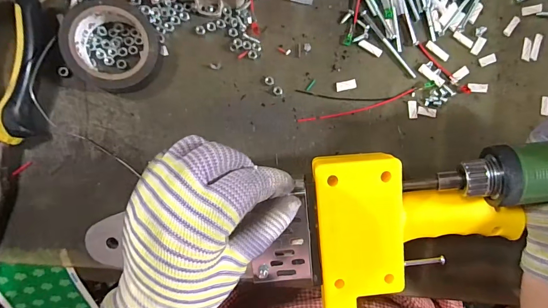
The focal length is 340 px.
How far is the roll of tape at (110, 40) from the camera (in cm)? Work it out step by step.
Opposite edges: (58, 45), (160, 45)
Real span ≈ 7.5 cm
Span in pixels = 160 − 58 = 102 px
Distance = focal length × real span ÷ span in pixels = 340 × 7.5 ÷ 102 = 25.0 cm
